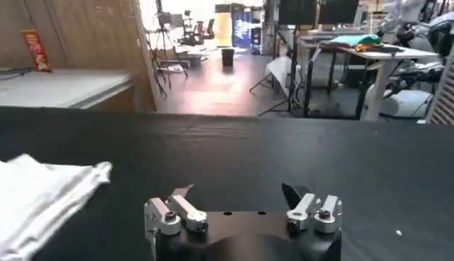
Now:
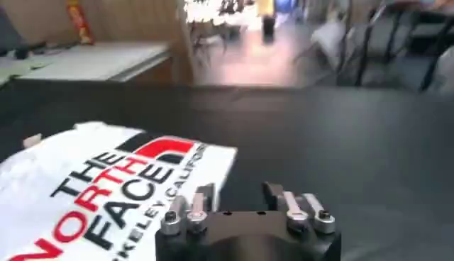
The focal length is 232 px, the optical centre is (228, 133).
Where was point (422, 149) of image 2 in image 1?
[324, 160]
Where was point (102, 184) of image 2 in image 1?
[74, 197]
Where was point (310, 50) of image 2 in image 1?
[265, 79]
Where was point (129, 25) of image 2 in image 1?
[90, 53]
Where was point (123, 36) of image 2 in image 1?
[83, 64]
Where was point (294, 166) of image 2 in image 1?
[234, 176]
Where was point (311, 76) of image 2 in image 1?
[267, 103]
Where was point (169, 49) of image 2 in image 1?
[131, 78]
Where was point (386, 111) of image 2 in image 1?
[306, 134]
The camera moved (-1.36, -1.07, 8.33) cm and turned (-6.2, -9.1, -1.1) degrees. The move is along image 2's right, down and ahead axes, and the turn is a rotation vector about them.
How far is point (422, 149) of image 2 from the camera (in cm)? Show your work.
Same point in image 1: (324, 160)
Lens distortion: small
Without the rotation = (324, 160) rotated by (6.2, 9.1, 1.1) degrees = (369, 138)
Parallax in x = 369 - 422 = -53 px
Pixels from centre = 369 - 228 = 141 px
Depth = (focal length × move right - pixels from centre × move ahead) / parallax = (232 × (-1.36) - 141 × 8.33) / (-53) = (-315.52 - 1174.53) / (-53) = -1490.05 / (-53) = 28.1 cm
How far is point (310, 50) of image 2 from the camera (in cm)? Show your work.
Same point in image 1: (265, 79)
Lens distortion: small
Without the rotation = (265, 79) rotated by (6.2, 9.1, 1.1) degrees = (307, 50)
Parallax in x = 307 - 310 = -3 px, too small to triangulate
Estimated depth ≈ 347.5 cm
